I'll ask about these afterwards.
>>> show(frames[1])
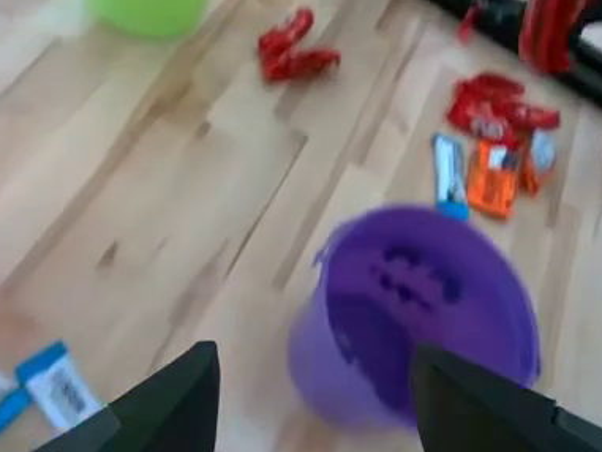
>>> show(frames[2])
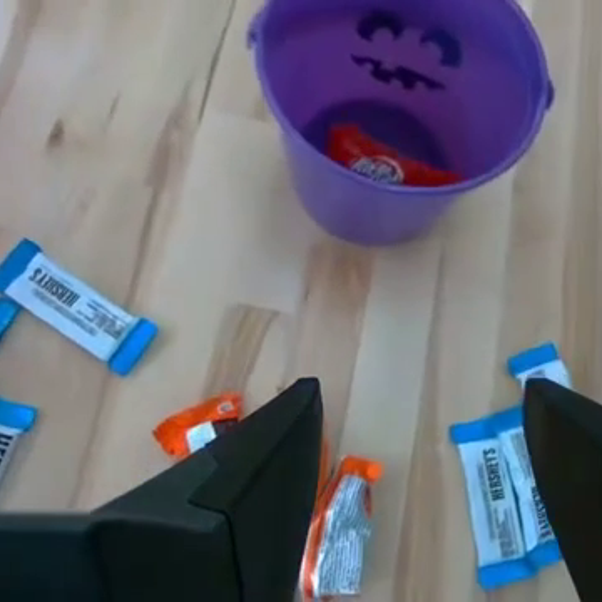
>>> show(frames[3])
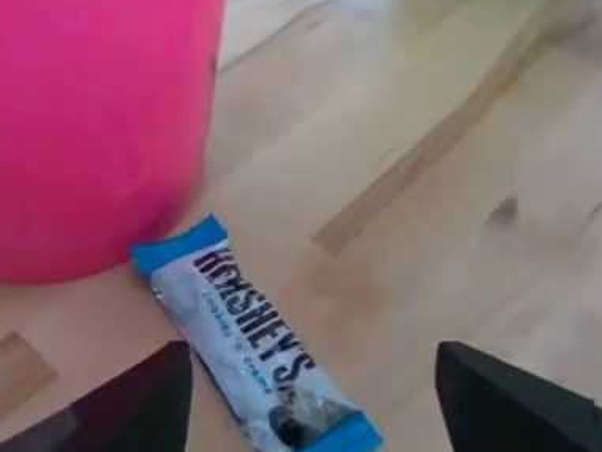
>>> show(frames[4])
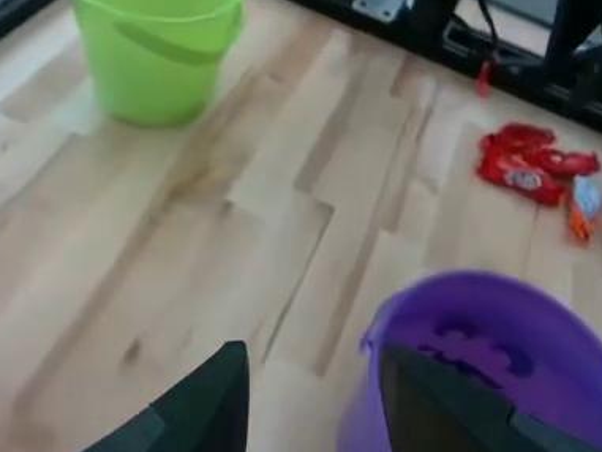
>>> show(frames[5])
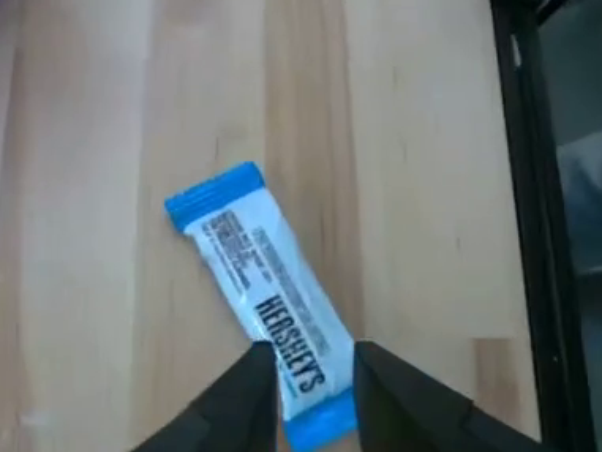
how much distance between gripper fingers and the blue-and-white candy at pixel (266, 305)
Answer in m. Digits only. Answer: 0.050
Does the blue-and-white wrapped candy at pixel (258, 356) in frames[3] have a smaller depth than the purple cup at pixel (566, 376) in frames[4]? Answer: Yep
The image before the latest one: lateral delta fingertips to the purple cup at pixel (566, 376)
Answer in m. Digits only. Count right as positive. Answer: 0.163
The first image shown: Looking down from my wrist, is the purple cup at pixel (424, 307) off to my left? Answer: Nope
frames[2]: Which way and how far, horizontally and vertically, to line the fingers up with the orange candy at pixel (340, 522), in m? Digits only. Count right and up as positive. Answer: -0.030, -0.159
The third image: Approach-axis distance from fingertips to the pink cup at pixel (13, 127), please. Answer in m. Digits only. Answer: 0.018
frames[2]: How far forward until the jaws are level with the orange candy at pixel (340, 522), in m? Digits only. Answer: 0.143
